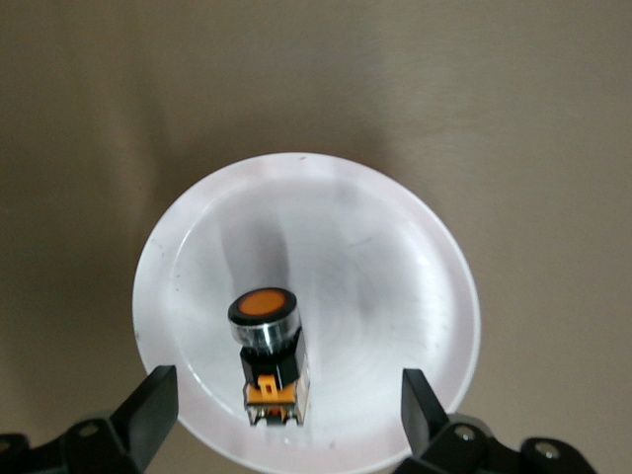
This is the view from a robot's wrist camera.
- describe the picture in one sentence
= A push-button switch with an orange top sits on a white plate on a beige-brown surface, with two black gripper fingers at the bottom of the frame.
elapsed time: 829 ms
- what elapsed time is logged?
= 829 ms
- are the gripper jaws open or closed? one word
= Open
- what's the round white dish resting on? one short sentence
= It's resting on a plain brownish-beige surface.
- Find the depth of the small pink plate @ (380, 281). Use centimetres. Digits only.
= 21.2
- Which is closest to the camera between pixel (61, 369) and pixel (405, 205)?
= pixel (405, 205)
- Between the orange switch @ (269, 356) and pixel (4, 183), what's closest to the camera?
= orange switch @ (269, 356)
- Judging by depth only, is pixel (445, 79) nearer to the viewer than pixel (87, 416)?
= yes
